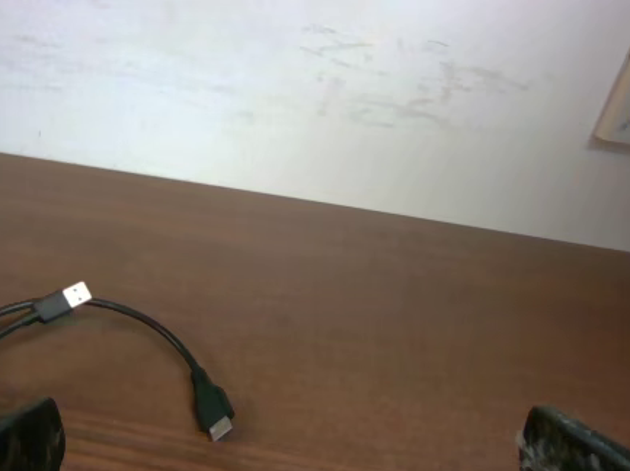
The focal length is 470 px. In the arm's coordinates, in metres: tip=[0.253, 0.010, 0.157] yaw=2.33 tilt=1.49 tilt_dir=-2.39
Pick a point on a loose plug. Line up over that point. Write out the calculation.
Loose plug: pixel (216, 415)
Spot straight below the gripper: below the image
Gap right in the image ≈ -0.029 m
Gap up in the image ≈ 0.139 m
Image right, in the arm's axes = (cos(yaw), sin(yaw)) = (cos(2.33), sin(2.33)) = (-0.688, 0.725)
Image up, in the arm's axes = (-sin(yaw), cos(yaw)) = (-0.725, -0.688)
Move = gap right × image right + gap up × image up = -0.029 × (-0.688, 0.725) + 0.139 × (-0.725, -0.688) = (-0.081, -0.117) m
New position = tip + move = (0.253, 0.010) + (-0.081, -0.117) = (0.172, -0.107) m
Length of the move = √((-0.081)² + (-0.117)²) = 0.142 m
Lined up to begin with (within 0.02 m)? 0.142 ≥ 0.02, so no
